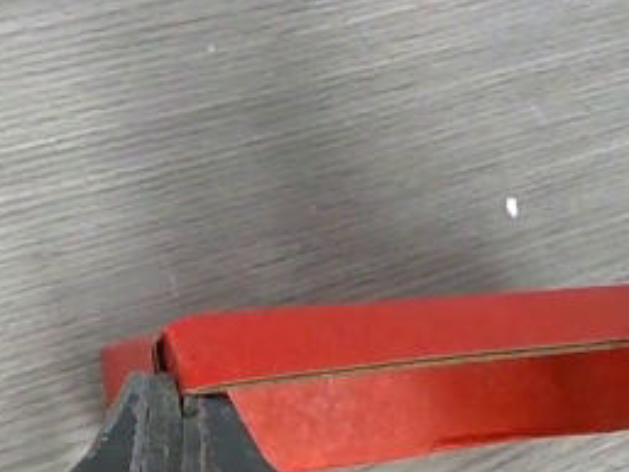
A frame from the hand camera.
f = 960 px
<question>Checking: how far is pixel (385, 184) from my camera right now? Give it in cm.</question>
<answer>~26.4 cm</answer>
<question>Verify: pixel (253, 348) has smaller depth from the camera than pixel (368, 267). Write 1 for yes and 0 for no.</question>
<answer>1</answer>
<question>Using depth, how far is pixel (385, 184) from pixel (615, 162)? Give it in cm.</question>
<answer>~7.7 cm</answer>
<question>Guess how far pixel (326, 177) is from the lens. Give it in cm.</question>
<answer>~25.7 cm</answer>
<question>Calculate the distance from pixel (326, 177) to pixel (368, 267). Give it in cm.</question>
<answer>~2.6 cm</answer>
<question>Estimate the camera's range to pixel (138, 443). Give it in cm.</question>
<answer>~10.9 cm</answer>
<question>How far back from the lens is pixel (502, 228)? Give it in cm.</question>
<answer>~27.7 cm</answer>
